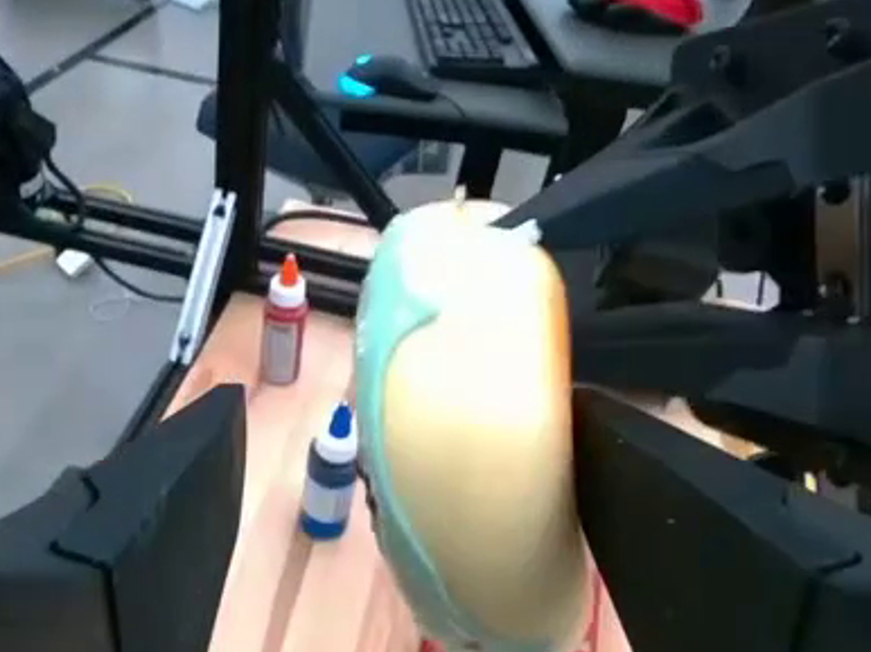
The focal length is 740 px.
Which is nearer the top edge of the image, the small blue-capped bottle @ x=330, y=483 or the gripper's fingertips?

The gripper's fingertips are nearer the top of the image than the small blue-capped bottle @ x=330, y=483.

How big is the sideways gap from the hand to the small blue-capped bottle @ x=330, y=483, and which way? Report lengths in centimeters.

Probably 1.8 cm to the left.

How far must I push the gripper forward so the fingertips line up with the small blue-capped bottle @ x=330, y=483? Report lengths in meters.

That'd be 0.300 m.

